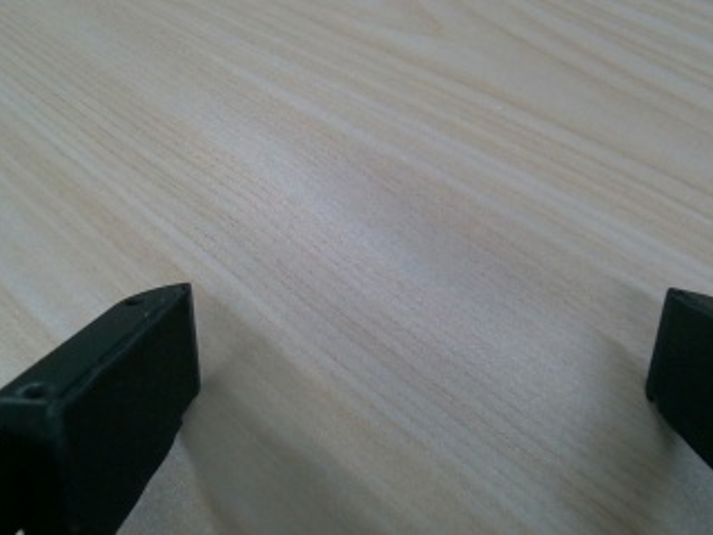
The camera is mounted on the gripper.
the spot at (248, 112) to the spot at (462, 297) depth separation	2.7 cm
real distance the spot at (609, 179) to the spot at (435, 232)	4.8 cm
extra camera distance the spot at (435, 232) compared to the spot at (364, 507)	2.5 cm
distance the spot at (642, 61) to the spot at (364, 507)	14.4 cm
